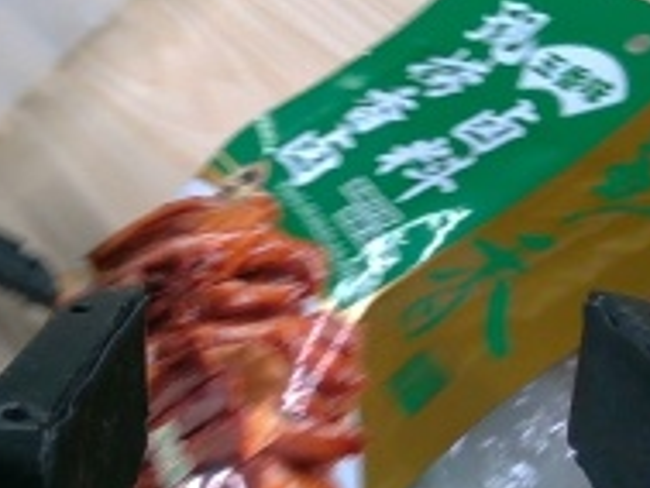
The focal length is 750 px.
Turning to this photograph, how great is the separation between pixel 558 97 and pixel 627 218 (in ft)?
0.179

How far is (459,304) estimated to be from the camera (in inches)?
7.53

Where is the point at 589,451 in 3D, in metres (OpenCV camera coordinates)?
(0.034, 0.027, 0.096)

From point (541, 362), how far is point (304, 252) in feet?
0.263

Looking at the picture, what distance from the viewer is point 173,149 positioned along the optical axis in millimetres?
294

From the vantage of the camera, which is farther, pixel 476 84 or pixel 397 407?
pixel 476 84

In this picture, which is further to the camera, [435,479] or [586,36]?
[586,36]

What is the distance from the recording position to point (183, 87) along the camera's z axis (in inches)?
12.16

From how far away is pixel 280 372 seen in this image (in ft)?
0.657

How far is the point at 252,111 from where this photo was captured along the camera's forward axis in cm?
29.1

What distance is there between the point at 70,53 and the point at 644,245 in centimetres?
25.8

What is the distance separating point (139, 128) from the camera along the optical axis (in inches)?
12.01

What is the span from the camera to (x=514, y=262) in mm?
193

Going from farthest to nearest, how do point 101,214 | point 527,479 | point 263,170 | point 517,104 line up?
point 101,214 → point 263,170 → point 517,104 → point 527,479

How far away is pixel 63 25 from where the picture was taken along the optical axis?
320 mm

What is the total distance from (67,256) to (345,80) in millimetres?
124

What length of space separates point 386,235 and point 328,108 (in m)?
0.070

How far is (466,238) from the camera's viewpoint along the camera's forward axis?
0.205m

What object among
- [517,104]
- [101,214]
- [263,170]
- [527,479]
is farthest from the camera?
[101,214]

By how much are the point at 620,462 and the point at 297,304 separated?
13.1 cm

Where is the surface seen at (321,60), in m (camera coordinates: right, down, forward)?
(-0.002, -0.071, 0.293)

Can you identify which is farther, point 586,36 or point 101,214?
point 101,214

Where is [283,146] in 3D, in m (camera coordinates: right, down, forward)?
(-0.015, -0.034, 0.263)
